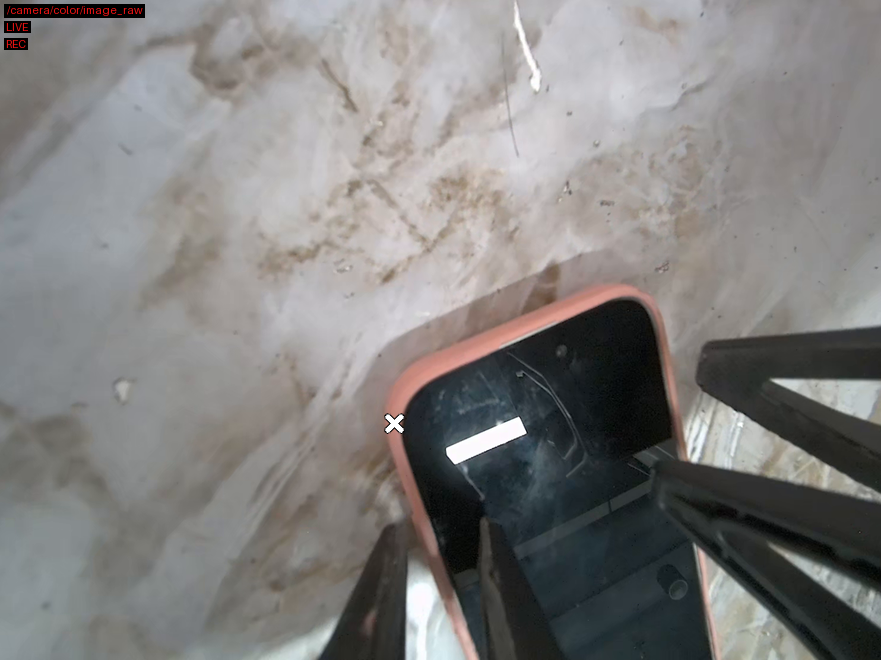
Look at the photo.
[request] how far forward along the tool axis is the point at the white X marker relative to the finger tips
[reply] Something like 0.7 cm.
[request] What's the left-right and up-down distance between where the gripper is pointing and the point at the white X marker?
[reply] Needs 1.0 cm to the left and 3.1 cm up to point at the point at the white X marker.
